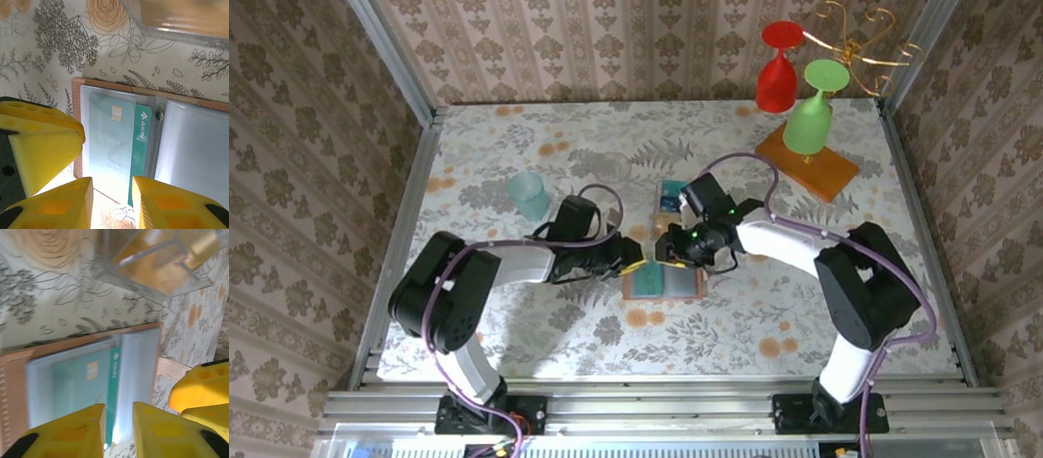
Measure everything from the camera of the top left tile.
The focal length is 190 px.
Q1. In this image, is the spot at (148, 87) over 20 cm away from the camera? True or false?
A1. false

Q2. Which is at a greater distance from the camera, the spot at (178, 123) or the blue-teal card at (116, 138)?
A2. the blue-teal card at (116, 138)

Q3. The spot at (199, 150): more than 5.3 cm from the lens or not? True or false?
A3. true

